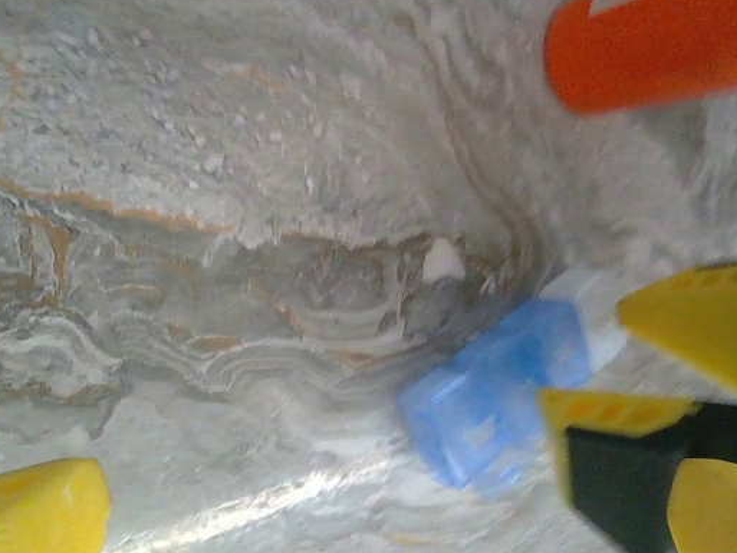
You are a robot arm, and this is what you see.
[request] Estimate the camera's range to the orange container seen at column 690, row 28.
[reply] 0.192m
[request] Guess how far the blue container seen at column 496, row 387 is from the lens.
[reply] 0.210m
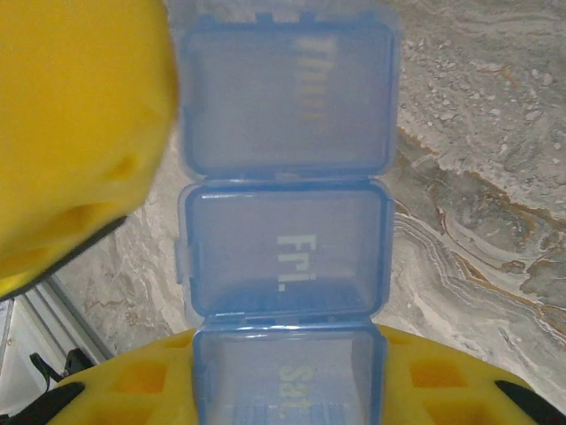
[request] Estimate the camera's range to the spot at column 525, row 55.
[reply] 0.166m
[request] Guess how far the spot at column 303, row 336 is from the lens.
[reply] 0.068m
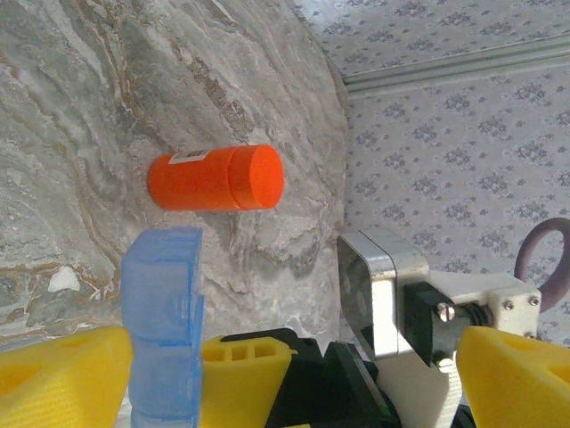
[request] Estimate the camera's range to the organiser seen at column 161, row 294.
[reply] 0.102m
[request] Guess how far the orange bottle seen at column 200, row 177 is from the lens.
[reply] 0.275m
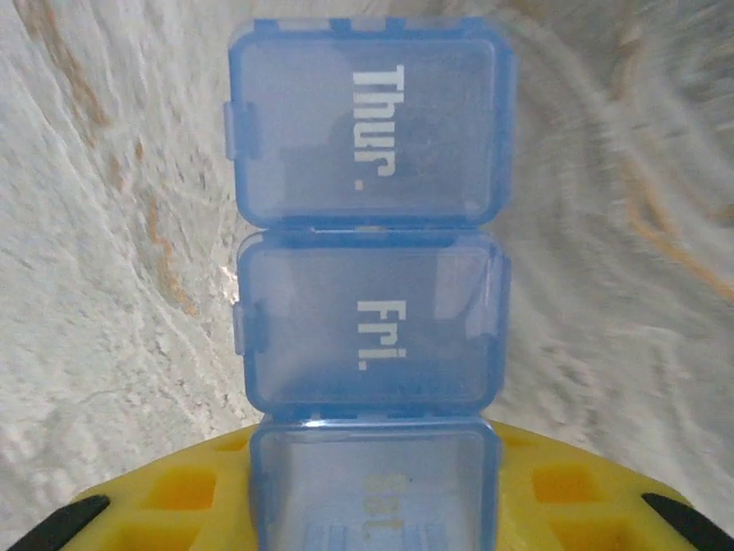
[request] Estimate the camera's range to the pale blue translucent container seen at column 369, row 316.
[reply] 0.065m
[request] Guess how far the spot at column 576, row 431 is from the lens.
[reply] 0.105m
